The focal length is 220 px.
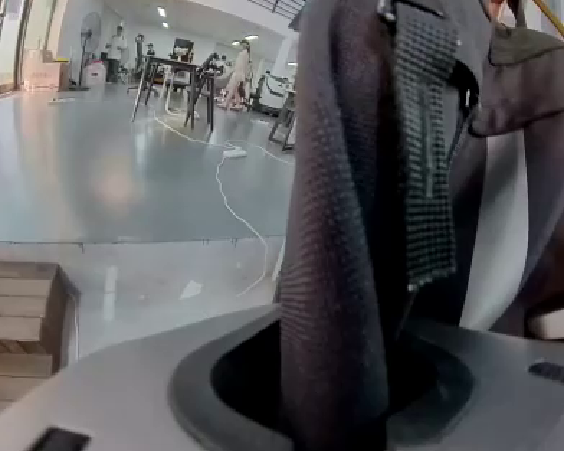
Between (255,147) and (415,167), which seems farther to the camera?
(255,147)

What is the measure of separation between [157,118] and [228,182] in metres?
1.679

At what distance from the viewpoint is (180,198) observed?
1.224m

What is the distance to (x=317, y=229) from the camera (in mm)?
65

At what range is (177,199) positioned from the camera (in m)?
1.204

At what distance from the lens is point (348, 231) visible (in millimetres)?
61

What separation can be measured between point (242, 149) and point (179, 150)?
668 mm

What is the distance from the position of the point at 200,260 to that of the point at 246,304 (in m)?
0.322

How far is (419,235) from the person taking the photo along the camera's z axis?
6.1cm

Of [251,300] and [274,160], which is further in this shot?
[274,160]

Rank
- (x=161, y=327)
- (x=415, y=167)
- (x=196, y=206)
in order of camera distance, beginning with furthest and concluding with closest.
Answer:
(x=196, y=206)
(x=161, y=327)
(x=415, y=167)

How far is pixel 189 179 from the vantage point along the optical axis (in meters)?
1.418

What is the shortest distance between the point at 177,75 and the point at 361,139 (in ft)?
11.905

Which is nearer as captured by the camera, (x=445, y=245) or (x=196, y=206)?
(x=445, y=245)

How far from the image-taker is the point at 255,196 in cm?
146.5

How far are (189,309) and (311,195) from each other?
3.543 feet

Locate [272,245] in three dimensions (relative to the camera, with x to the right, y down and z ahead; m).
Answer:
(-0.051, 0.108, 1.162)

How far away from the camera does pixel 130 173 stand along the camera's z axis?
4.171 feet

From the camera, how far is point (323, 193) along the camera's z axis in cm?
6.3

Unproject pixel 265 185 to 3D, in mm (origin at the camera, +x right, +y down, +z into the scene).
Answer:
(-131, -309, 1652)

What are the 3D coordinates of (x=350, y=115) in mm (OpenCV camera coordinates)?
(22, -36, 63)

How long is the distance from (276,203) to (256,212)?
0.199 meters

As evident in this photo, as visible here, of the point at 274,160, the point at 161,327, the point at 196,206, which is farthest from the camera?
the point at 274,160
